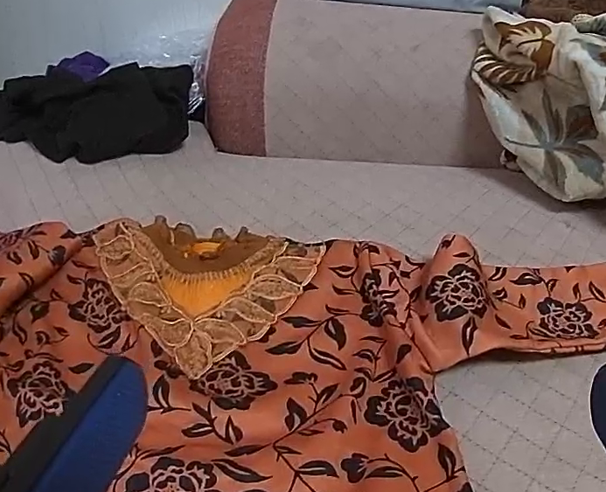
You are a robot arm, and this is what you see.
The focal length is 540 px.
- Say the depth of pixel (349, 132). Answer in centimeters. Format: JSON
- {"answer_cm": 74.7}
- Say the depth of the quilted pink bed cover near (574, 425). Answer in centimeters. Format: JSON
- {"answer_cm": 39.1}
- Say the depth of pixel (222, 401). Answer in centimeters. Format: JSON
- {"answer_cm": 39.7}
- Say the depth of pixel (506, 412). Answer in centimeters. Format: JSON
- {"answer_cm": 40.9}
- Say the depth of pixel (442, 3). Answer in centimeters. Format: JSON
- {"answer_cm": 77.2}
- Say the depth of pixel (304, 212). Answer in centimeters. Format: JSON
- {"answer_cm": 64.5}
